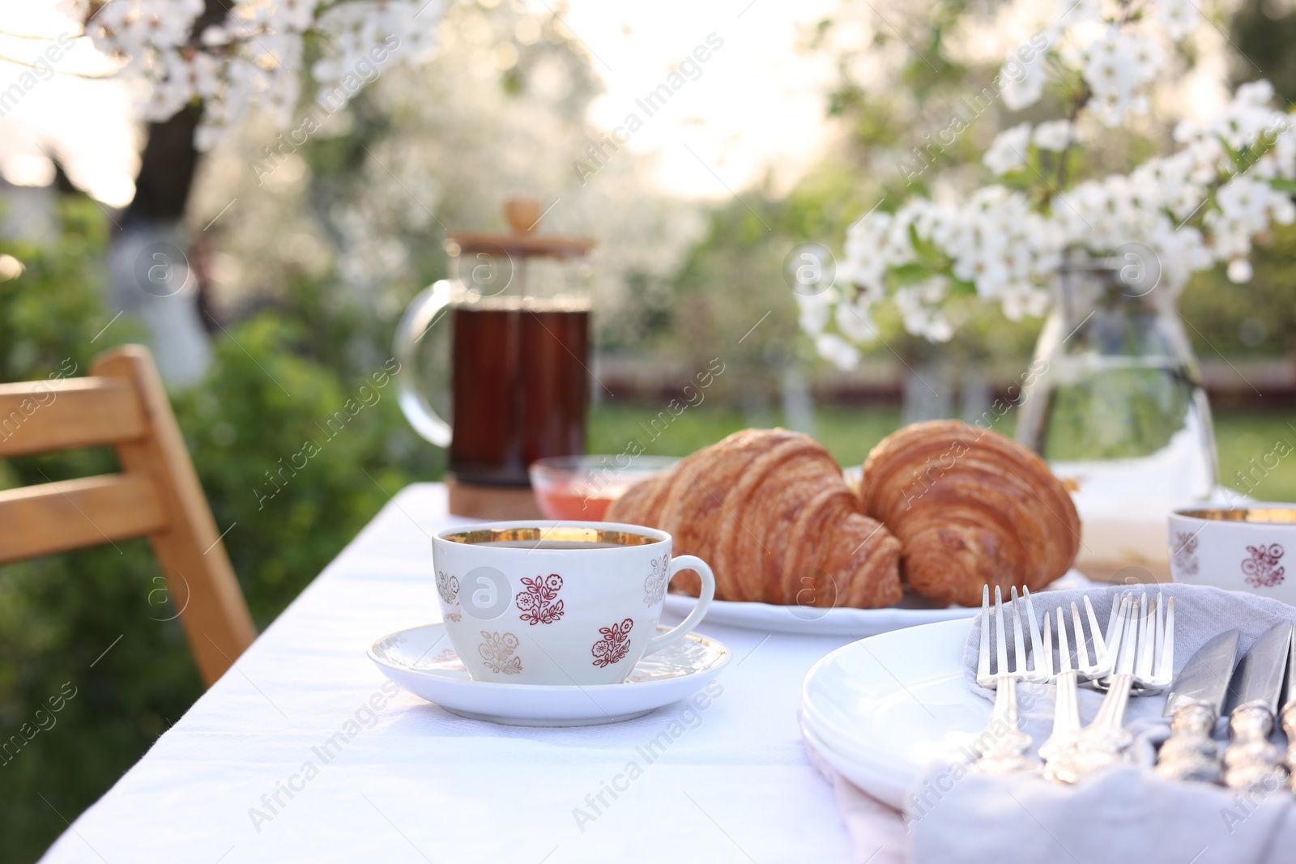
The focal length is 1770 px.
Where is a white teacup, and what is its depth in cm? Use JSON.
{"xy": [559, 598], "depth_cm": 73.2}
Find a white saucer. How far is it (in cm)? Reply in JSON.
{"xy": [543, 702], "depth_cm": 70.5}
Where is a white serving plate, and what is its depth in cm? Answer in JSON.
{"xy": [840, 617], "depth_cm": 86.4}
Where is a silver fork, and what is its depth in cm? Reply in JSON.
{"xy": [1129, 669], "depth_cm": 70.2}
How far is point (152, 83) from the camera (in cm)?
120.8
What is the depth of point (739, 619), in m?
0.882
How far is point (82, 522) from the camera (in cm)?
111.6
